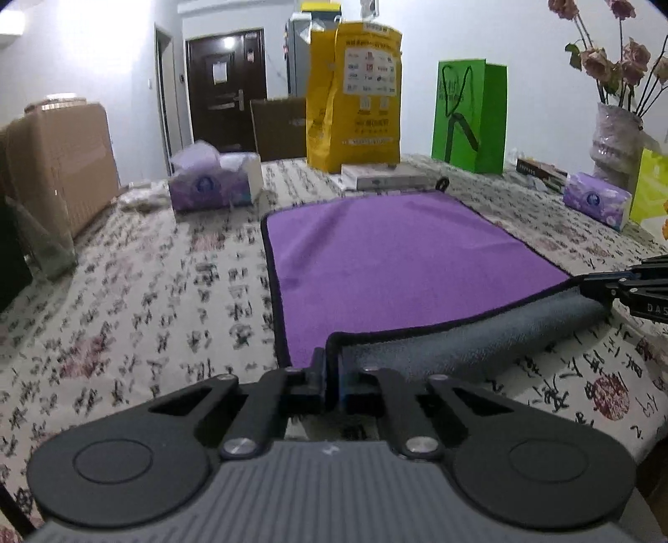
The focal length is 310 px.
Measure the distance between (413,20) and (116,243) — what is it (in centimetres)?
184.8

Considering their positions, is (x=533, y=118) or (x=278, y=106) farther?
(x=278, y=106)

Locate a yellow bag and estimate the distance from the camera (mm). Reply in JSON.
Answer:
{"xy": [354, 95], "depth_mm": 499}

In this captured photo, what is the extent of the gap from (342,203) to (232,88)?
14.784ft

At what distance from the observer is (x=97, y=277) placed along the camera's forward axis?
0.940 feet

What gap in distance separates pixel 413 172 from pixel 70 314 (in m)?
0.538

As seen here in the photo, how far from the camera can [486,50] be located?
880 millimetres

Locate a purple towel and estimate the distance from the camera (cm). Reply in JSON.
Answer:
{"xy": [388, 255], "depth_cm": 29.7}

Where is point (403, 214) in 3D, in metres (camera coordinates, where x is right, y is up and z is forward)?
(0.092, 0.083, 0.388)

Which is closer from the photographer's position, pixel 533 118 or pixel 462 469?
pixel 462 469

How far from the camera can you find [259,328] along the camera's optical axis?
22.1 centimetres

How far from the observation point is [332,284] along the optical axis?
0.258m

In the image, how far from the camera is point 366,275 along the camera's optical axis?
0.883 feet

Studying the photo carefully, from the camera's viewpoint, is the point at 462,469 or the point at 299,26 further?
the point at 299,26

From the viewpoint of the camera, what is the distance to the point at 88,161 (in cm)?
41.2

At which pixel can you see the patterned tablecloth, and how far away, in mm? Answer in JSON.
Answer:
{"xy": [158, 300], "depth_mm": 251}

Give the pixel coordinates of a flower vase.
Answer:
(614, 138)

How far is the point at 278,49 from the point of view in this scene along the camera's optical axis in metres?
3.578

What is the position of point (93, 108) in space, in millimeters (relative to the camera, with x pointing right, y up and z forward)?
(-475, 339, 415)

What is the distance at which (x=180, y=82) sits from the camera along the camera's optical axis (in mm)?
3384

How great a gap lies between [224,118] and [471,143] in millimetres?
4356

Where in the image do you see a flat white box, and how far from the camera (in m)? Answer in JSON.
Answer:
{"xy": [384, 178], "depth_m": 0.489}

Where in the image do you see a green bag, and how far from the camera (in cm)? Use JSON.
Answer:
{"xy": [469, 114], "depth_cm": 58.1}
